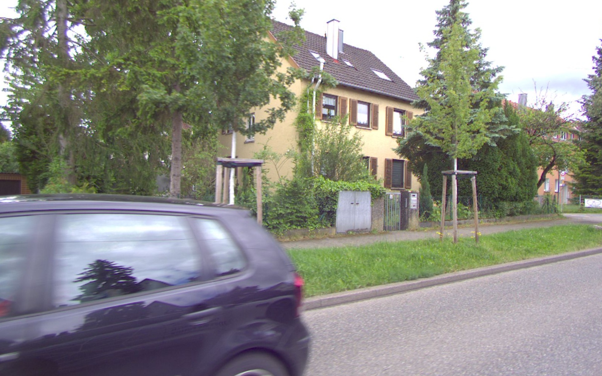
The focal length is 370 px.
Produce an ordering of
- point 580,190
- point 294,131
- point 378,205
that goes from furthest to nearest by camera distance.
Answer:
point 580,190 → point 294,131 → point 378,205

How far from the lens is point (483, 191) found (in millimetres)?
15616

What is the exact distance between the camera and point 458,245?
821cm

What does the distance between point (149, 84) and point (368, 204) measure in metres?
7.07

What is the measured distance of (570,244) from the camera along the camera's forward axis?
386 inches

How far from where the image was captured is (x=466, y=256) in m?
7.54

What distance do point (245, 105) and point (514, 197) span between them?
14.9 meters

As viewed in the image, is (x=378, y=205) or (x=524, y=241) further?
(x=378, y=205)

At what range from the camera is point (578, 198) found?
28166 millimetres

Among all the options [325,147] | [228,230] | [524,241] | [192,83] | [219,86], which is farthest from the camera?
[325,147]

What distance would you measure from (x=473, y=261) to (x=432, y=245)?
1.05 m

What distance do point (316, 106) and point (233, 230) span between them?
15.4m

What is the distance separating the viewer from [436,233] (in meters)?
10.1

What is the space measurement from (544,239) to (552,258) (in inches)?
72.8

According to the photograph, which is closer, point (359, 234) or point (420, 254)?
point (420, 254)

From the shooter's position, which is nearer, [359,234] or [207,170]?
[359,234]

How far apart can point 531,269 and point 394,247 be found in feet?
8.36

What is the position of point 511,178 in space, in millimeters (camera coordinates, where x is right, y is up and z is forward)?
(8664, 374, 15879)

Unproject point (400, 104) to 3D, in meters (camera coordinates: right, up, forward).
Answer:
(5.75, 4.69, 21.99)

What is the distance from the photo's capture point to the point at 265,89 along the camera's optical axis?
5571mm

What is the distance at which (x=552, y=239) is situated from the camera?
1001 centimetres

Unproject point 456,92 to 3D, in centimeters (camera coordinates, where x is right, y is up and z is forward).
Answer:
(377, 224, 924)

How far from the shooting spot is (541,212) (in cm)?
1821
